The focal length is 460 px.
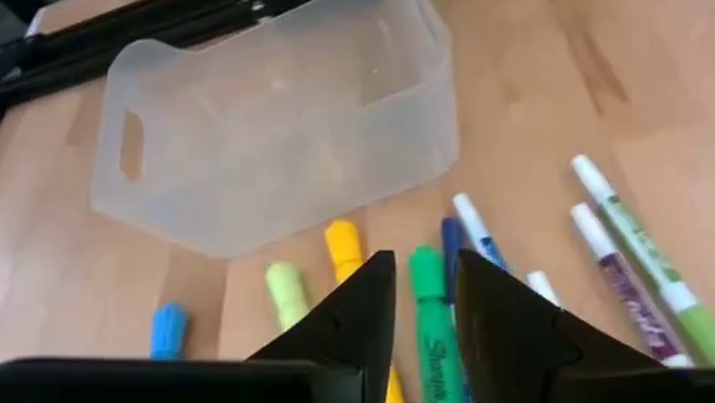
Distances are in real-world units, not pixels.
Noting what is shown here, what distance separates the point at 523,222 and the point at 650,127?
8.2 cm

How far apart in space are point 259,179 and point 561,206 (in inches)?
5.96

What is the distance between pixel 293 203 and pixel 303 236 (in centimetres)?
2.9

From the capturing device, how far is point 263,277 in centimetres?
27.4

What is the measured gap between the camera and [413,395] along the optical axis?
0.684 feet

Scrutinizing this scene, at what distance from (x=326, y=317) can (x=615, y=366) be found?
41 mm

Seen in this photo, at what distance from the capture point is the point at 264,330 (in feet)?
0.841

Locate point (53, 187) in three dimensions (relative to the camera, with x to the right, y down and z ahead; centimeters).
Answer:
(-25.0, -1.1, 39.2)

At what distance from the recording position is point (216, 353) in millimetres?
262

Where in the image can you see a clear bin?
[280,125]

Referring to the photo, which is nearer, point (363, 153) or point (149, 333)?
point (363, 153)

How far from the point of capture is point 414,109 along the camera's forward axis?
21.6 cm

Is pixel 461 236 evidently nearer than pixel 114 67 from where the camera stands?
Yes

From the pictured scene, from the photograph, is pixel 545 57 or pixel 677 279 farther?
pixel 545 57

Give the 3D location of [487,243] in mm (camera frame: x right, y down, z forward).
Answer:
(64, 21, 224)

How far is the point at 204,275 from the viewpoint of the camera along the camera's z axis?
0.959 feet

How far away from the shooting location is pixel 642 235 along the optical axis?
200 millimetres

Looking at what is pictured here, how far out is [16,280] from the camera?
1.169 feet
